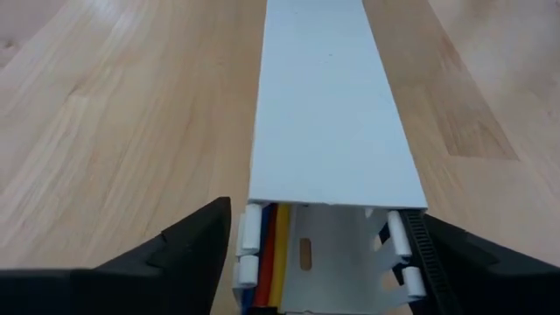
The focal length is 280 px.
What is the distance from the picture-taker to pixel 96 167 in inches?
5.22

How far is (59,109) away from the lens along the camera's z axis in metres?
0.150

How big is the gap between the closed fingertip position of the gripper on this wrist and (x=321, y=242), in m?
0.021

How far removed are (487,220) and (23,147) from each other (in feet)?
0.748

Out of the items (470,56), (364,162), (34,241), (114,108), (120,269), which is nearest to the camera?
(120,269)

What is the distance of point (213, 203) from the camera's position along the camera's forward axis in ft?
0.322

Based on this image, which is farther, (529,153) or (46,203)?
(529,153)

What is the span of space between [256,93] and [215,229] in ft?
0.350

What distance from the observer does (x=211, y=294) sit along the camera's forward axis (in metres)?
0.084

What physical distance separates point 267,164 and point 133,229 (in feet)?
0.240

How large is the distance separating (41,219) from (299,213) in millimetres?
108

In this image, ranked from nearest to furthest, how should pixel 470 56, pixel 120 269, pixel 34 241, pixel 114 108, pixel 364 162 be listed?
pixel 120 269, pixel 364 162, pixel 34 241, pixel 114 108, pixel 470 56

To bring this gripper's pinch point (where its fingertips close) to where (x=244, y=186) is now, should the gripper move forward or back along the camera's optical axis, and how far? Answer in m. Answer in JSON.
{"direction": "forward", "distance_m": 0.025}

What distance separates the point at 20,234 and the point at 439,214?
0.598 ft

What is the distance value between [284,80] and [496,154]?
0.140m

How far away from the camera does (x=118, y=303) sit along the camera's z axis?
1.70 inches

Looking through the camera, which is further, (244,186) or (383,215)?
(244,186)

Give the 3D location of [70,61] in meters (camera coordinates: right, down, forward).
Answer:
(-0.131, -0.061, 0.173)

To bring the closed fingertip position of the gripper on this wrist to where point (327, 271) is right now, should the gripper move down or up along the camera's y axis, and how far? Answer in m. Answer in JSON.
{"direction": "down", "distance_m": 0.026}

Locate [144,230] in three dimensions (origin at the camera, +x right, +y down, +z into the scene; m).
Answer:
(-0.058, 0.029, 0.118)

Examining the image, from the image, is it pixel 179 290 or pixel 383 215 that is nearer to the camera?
pixel 179 290

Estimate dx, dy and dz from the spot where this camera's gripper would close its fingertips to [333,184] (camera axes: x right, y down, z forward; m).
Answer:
(0.005, -0.012, -0.029)

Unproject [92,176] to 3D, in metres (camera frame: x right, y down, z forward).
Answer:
(-0.088, 0.007, 0.130)

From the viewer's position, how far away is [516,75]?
8.42 inches

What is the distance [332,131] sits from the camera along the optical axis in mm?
92

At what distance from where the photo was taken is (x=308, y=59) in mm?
114

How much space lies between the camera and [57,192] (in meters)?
0.123
